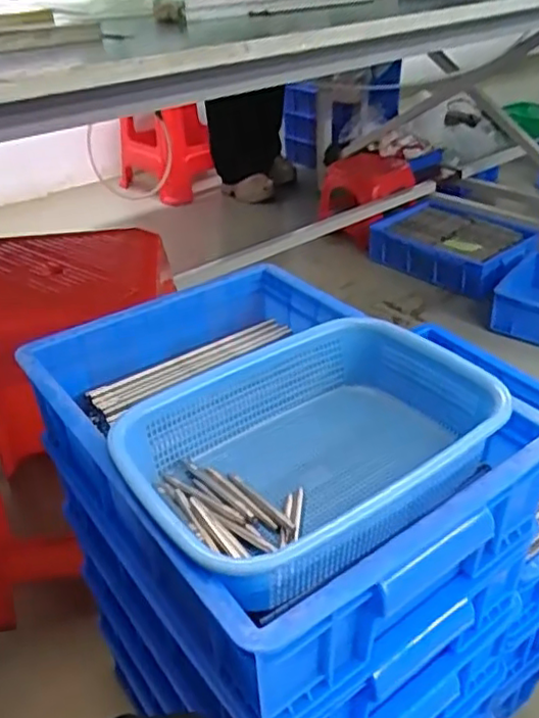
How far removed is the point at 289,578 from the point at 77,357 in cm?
33.7

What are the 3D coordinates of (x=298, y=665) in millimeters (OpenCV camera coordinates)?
(19, 202, 430)

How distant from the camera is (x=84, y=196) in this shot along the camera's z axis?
227.2 centimetres

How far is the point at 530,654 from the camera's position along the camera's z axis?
760 millimetres

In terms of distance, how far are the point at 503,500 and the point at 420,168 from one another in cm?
199.7

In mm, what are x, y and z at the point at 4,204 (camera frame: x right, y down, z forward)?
(-927, -540, 2297)

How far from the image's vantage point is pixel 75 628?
926mm

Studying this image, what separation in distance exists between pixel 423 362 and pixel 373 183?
66.55 inches

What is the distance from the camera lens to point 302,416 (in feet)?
2.01

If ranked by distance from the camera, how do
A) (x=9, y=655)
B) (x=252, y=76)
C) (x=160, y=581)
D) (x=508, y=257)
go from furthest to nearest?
(x=508, y=257) → (x=9, y=655) → (x=252, y=76) → (x=160, y=581)

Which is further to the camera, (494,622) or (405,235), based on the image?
(405,235)

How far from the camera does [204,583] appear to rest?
0.40m

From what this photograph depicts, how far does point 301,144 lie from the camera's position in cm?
283.0

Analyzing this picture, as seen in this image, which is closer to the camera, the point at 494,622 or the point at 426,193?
the point at 494,622

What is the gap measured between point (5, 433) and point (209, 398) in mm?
684

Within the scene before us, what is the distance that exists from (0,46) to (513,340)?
4.093 ft

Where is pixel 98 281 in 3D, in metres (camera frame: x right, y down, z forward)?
(-0.228, -0.104, 0.875)

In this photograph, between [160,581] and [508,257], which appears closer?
[160,581]

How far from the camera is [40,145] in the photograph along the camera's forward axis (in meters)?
2.07

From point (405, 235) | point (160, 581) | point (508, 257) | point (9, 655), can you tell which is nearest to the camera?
point (160, 581)

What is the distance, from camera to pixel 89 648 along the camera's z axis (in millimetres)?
920

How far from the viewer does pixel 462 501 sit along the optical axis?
0.46 meters

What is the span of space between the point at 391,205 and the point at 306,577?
68.63 inches
